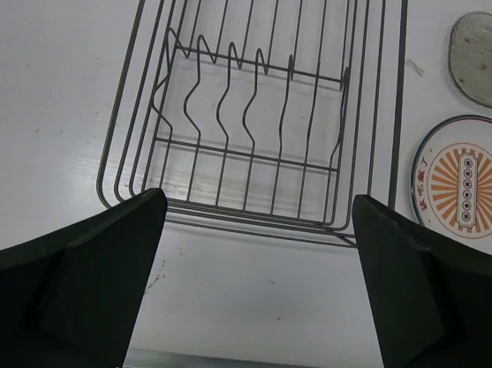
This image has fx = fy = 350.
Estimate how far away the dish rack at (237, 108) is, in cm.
42.6
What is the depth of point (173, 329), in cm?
35.8
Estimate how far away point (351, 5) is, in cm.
47.1
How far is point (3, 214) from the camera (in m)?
0.347
